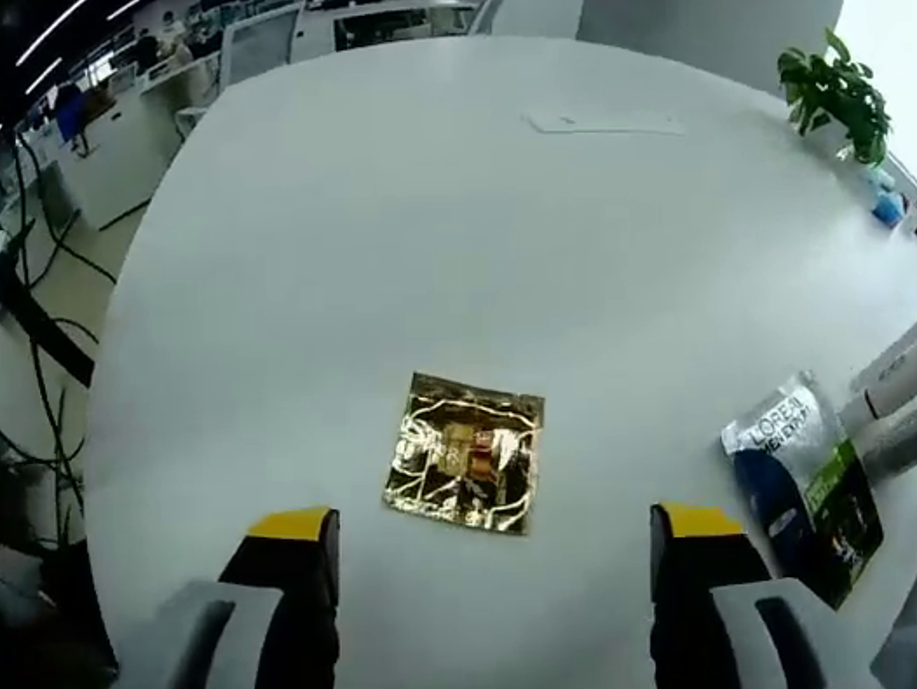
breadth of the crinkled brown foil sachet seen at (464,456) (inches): 2.5
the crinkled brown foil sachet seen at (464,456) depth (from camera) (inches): 6.2
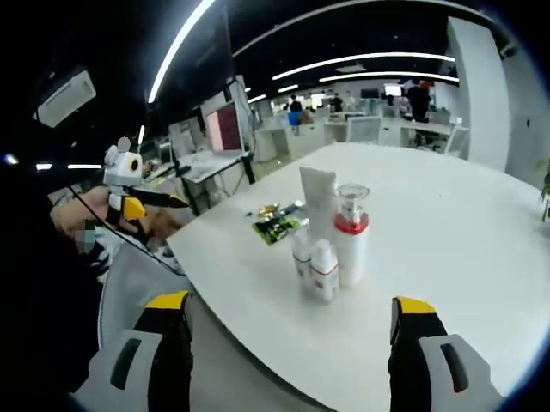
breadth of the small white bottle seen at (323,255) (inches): 1.4
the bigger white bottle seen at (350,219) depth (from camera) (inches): 8.1
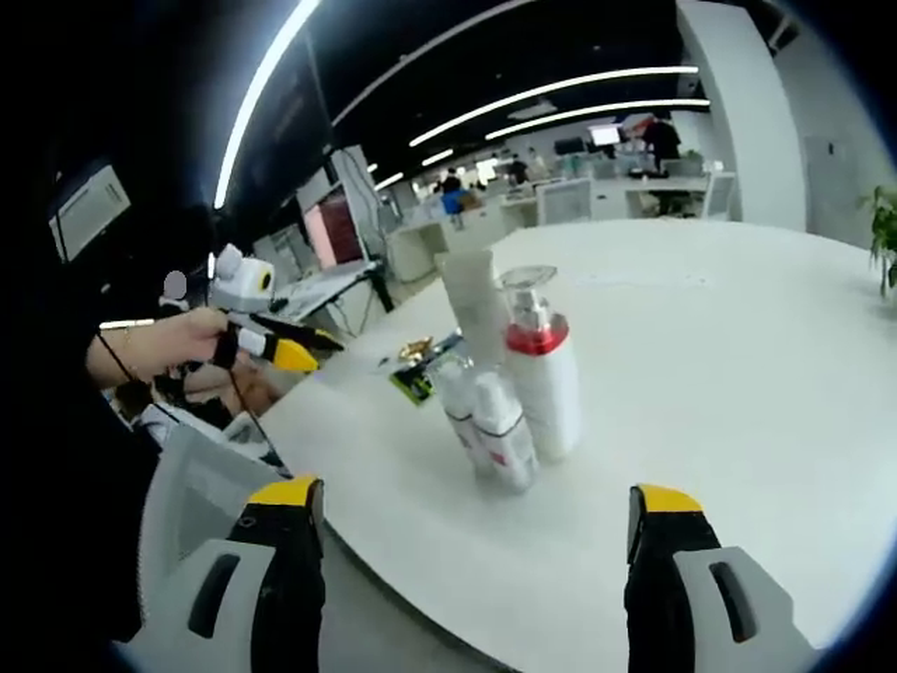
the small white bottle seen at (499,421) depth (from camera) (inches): 7.4
